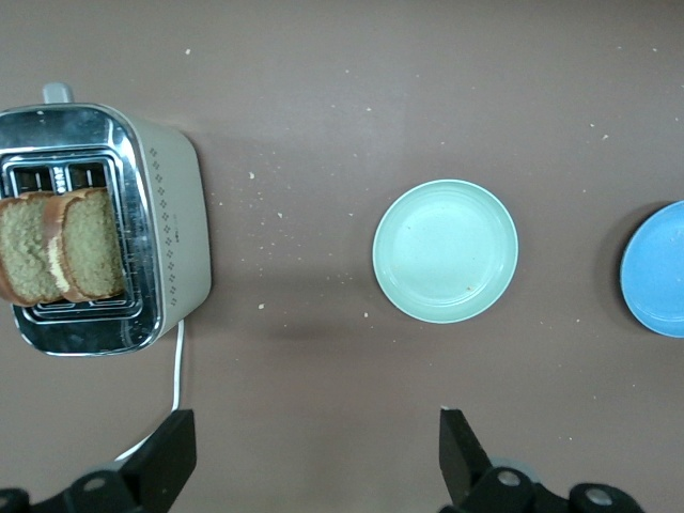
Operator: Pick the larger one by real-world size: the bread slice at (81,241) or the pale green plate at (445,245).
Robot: the pale green plate
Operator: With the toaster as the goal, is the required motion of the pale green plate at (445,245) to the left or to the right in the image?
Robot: left
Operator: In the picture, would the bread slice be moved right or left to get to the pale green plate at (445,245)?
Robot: right
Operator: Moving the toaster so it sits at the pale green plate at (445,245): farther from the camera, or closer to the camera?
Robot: farther
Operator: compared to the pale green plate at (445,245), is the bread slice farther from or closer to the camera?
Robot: closer
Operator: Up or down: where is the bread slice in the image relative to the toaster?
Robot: down
